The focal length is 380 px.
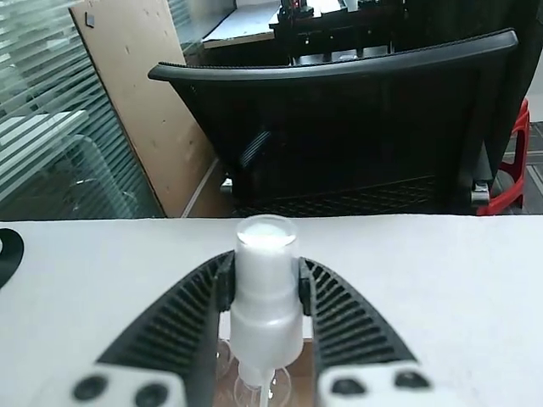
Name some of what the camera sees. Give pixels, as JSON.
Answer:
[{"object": "clear bottle", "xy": [254, 385]}]

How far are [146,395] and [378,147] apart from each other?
554 millimetres

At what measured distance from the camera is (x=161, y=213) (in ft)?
4.340

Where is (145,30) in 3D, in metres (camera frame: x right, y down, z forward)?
(-0.417, -0.541, 1.196)

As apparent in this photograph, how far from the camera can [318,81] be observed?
426 millimetres

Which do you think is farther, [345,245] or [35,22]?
[35,22]

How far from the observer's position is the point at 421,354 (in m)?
0.339

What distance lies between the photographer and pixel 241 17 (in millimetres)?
1732

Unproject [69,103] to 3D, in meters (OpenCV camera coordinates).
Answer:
(-0.576, -0.277, 1.056)

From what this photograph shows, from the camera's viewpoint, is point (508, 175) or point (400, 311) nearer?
point (400, 311)

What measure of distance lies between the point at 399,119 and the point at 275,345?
44.1cm

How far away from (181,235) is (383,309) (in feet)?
0.980

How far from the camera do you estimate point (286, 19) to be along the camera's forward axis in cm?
126.9

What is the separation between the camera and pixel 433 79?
0.441 meters

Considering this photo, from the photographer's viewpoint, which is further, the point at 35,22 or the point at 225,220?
the point at 35,22

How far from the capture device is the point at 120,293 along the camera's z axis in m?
0.474

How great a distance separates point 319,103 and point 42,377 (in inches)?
17.30

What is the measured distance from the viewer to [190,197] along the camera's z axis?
145.1 cm
